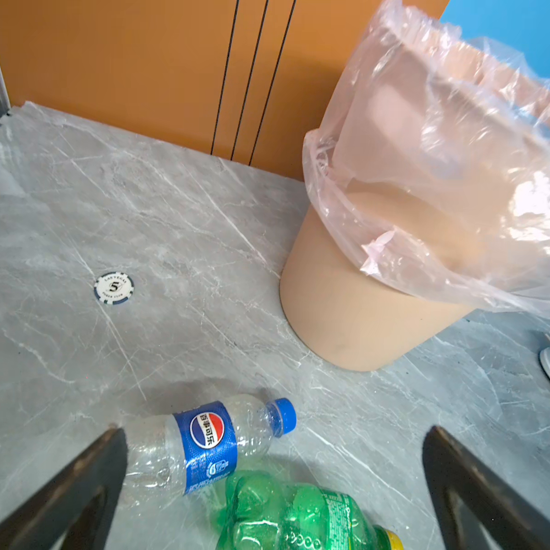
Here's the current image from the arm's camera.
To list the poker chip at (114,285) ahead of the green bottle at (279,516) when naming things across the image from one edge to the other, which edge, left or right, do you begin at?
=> Left
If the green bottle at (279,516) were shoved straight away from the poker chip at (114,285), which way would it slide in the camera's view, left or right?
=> Right
